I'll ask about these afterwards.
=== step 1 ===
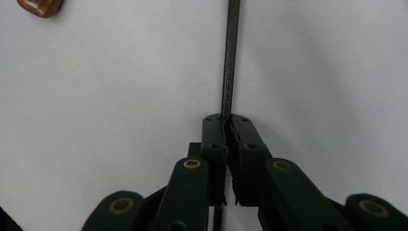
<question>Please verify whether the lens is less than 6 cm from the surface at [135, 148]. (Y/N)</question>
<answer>N</answer>
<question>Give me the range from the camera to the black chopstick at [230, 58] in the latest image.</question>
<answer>9.7 cm</answer>
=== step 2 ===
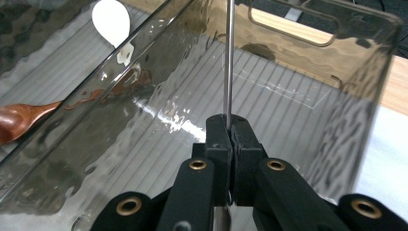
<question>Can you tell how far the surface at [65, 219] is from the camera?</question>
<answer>17.1 cm</answer>
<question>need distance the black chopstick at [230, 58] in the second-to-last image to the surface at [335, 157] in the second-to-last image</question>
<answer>7.2 cm</answer>
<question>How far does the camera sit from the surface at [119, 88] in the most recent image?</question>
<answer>15.6 cm</answer>
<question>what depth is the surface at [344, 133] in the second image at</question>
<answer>14.6 cm</answer>
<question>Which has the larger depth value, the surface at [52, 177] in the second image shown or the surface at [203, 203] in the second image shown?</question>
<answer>the surface at [52, 177] in the second image shown</answer>
